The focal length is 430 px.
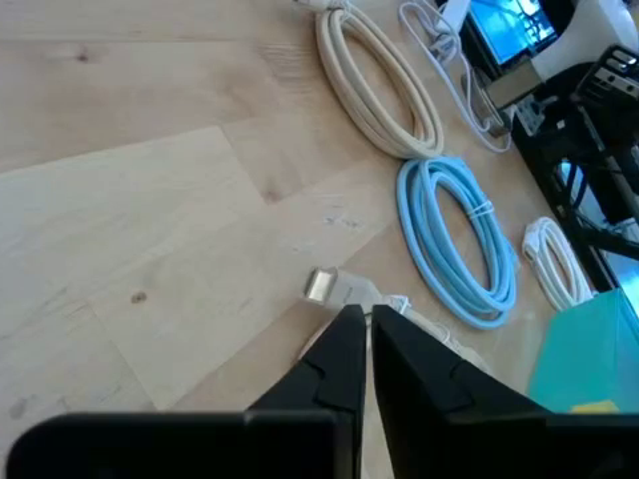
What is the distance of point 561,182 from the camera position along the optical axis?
653 millimetres

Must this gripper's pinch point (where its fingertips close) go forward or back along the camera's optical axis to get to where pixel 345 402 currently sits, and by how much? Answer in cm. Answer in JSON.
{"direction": "back", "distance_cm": 4.8}

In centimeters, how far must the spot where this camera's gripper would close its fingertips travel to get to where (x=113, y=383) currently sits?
8.5

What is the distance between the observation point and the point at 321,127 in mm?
277

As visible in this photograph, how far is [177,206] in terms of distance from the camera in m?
0.178

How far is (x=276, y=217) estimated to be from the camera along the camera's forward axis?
0.215m

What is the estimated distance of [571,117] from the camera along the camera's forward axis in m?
0.610

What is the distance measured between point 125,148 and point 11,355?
0.281 ft

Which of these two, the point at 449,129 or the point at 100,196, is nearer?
the point at 100,196

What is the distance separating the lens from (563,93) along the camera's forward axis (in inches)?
25.57

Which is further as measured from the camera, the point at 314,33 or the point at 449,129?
the point at 449,129

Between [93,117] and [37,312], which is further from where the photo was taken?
[93,117]

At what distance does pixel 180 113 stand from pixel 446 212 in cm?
24.0

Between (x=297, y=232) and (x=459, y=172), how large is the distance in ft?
0.681

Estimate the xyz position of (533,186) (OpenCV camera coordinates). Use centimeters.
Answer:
(29.9, -7.4, 59.8)

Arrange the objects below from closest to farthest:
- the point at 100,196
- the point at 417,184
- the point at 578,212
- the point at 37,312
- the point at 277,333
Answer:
the point at 37,312
the point at 100,196
the point at 277,333
the point at 417,184
the point at 578,212

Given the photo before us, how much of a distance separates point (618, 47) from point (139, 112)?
48.5 cm

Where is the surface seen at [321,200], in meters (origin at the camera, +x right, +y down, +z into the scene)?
(0.001, -0.022, 0.247)

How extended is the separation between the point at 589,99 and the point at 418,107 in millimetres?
213

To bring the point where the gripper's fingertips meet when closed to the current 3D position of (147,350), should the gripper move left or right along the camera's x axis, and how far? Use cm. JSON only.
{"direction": "left", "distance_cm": 7.0}

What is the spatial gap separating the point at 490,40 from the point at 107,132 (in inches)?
26.17

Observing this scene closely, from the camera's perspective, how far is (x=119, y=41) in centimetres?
18.9

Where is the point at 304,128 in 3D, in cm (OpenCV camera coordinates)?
(-0.9, -6.7, 26.2)

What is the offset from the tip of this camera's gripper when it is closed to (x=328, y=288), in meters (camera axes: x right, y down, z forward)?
(-0.008, 0.003, 0.099)

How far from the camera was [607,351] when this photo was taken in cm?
32.9

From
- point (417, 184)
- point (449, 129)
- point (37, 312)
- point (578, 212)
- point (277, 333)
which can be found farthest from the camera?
point (578, 212)

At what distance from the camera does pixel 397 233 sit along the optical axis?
293mm
